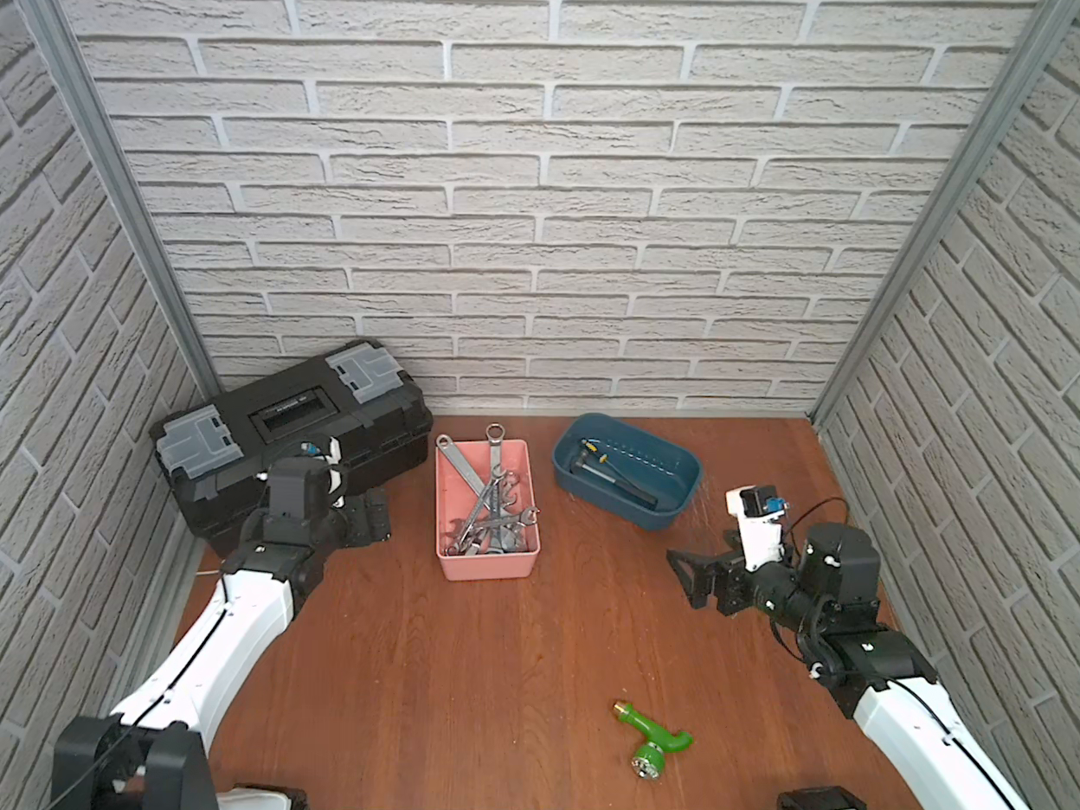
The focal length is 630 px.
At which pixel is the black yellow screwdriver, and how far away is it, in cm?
(588, 442), 115.7 cm
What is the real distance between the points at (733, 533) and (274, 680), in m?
0.665
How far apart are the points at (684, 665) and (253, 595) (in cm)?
63.0
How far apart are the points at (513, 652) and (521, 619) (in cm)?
5.4
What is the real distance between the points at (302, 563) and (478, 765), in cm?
40.6
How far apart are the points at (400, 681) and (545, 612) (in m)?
0.241
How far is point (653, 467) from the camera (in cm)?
114.2
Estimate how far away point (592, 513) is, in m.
1.078
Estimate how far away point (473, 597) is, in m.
0.977
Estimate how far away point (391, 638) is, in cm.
94.0
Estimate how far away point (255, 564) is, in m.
0.598
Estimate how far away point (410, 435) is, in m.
1.046
